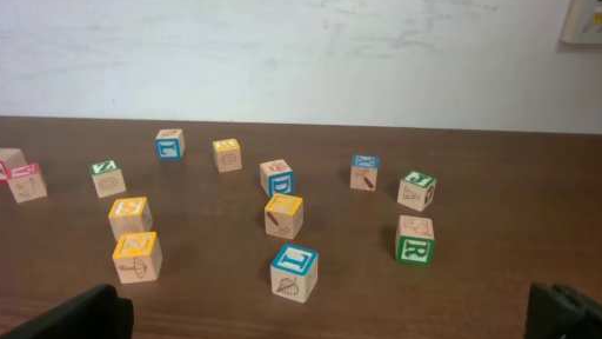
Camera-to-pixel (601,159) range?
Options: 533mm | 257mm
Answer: 533mm
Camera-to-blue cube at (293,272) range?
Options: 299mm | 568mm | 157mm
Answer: 299mm
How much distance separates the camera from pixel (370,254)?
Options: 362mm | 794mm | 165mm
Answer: 362mm
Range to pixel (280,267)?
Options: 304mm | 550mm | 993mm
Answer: 304mm
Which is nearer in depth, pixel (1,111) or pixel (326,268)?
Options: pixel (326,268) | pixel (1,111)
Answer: pixel (326,268)
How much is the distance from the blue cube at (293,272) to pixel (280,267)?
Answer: 12mm.
